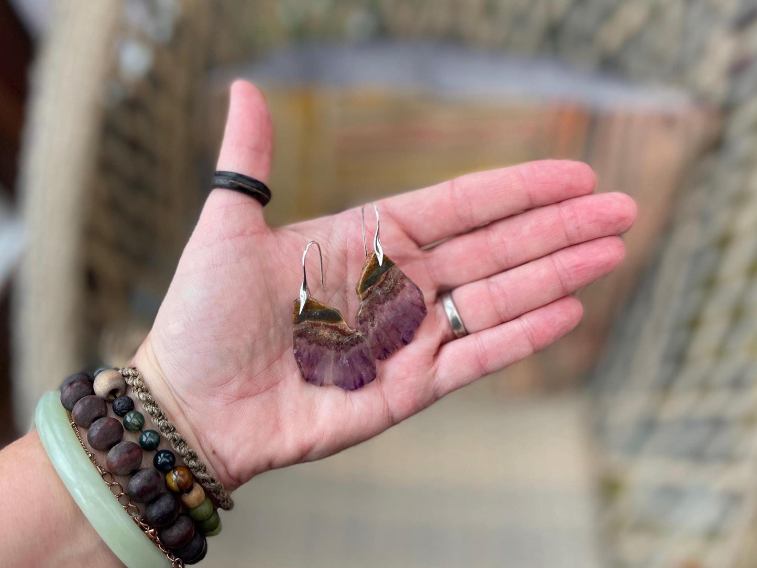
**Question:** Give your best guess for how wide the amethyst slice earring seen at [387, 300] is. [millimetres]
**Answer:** 23 millimetres

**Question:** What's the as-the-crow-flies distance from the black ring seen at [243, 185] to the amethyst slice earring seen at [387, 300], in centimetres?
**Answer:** 6.4 centimetres

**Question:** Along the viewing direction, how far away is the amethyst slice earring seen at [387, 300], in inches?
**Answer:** 11.5 inches

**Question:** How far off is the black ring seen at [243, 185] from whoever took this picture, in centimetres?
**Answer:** 28.3 centimetres

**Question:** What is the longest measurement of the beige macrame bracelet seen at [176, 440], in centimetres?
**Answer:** 5.8 centimetres

